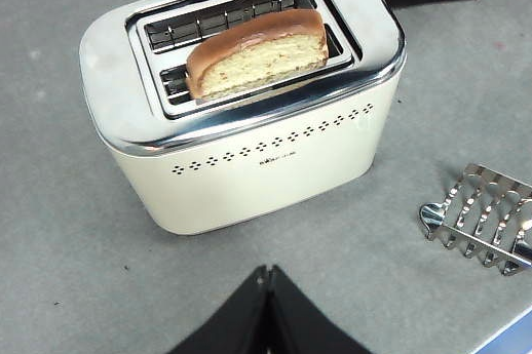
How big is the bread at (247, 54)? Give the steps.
Actual span: about 9.7 cm
Edges: (188, 74), (323, 29)
Span in the image = sqrt((323 - 188)^2 + (74 - 29)^2) = 142 px
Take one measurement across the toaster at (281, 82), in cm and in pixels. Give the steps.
Actual span: about 23.0 cm
Edges: (100, 137), (403, 47)
Span in the image = sqrt((403 - 100)^2 + (137 - 47)^2) = 316 px
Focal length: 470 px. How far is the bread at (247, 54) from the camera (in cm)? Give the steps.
Depth = focal length * actual span / span in the image = 470 * 9.7 / 142 = 32.1 cm
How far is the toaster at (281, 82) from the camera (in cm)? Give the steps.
Depth = focal length * actual span / span in the image = 470 * 23.0 / 316 = 34.2 cm
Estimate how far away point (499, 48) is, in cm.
58.6
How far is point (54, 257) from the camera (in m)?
0.48
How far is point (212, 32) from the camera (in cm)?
40.0
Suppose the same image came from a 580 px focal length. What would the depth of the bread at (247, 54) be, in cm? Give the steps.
Depth = focal length * actual span / span in the image = 580 * 9.7 / 142 = 39.6 cm
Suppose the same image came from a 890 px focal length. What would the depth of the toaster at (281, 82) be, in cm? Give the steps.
Depth = focal length * actual span / span in the image = 890 * 23.0 / 316 = 64.8 cm
